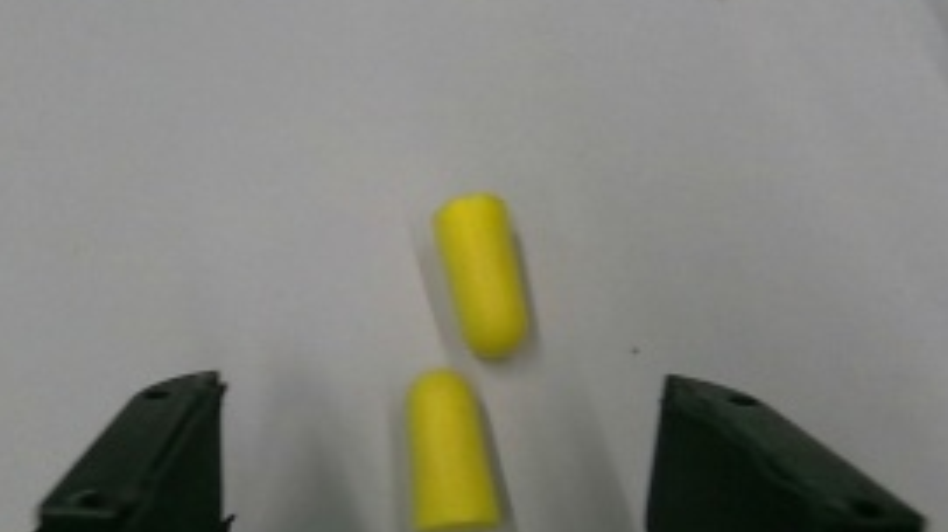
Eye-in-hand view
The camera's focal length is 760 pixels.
**Question:** How long is the yellow capsule seen at <474, 236> please, in mm?
**Answer:** Approximately 26 mm.

**Question:** What's the actual width across the yellow capsule seen at <474, 236>, in mm?
**Answer:** Approximately 10 mm.

**Question:** Give me the depth of the yellow capsule seen at <474, 236>. I need it in mm.
**Answer:** Approximately 118 mm.

